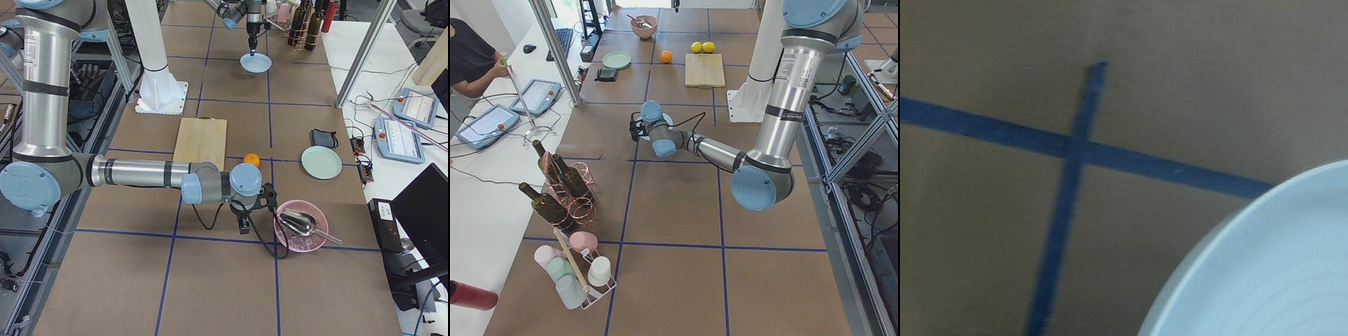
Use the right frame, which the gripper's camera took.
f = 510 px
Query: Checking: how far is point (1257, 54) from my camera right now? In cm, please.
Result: 26.4cm
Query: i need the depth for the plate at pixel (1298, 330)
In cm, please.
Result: 18.9cm
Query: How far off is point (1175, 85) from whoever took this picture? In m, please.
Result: 0.244m
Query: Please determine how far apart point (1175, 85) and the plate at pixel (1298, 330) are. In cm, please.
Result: 11.8cm
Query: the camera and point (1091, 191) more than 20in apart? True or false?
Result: False
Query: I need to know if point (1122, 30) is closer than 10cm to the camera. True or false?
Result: False
